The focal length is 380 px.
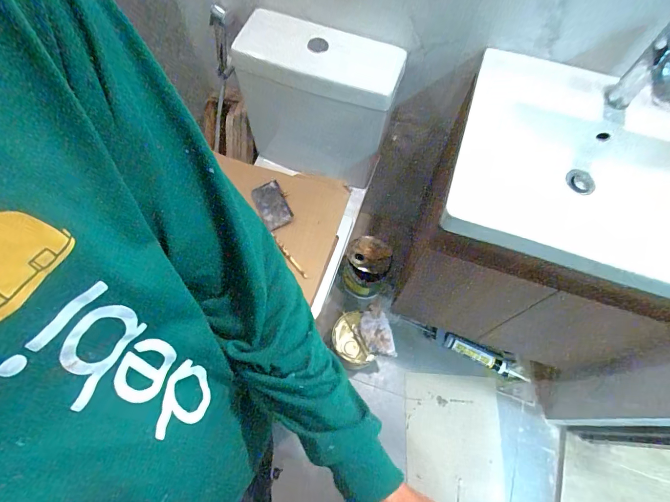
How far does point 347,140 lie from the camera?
3.317ft

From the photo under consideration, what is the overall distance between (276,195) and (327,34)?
1.285 ft

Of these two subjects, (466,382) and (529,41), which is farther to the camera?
(466,382)

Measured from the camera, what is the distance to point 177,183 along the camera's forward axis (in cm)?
27.8

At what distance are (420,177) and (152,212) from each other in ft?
3.119

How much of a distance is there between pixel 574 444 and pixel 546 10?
1.231 meters

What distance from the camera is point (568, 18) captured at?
73.2 centimetres

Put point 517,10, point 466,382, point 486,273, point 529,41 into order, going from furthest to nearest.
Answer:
point 466,382 → point 486,273 → point 529,41 → point 517,10

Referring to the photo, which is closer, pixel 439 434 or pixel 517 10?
pixel 517 10

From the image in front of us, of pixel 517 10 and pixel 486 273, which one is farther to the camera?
pixel 486 273

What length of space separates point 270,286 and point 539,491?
1.297m

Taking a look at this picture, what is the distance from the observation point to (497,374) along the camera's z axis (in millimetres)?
1287

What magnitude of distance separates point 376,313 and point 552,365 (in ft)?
1.898

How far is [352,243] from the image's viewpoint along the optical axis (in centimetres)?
125.9

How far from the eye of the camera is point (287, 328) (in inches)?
13.92

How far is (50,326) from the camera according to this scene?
0.208 metres

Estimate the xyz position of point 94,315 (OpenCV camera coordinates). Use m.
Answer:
(-0.143, 0.038, 0.228)

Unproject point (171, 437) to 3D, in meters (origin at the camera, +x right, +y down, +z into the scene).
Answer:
(-0.133, 0.152, 0.312)

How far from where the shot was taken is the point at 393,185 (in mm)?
1184

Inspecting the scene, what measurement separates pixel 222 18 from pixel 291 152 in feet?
1.188

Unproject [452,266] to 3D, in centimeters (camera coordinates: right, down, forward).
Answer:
(36.6, 4.8, 119.8)

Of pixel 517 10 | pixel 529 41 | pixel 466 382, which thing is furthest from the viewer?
pixel 466 382

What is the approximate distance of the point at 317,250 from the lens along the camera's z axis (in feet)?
3.191
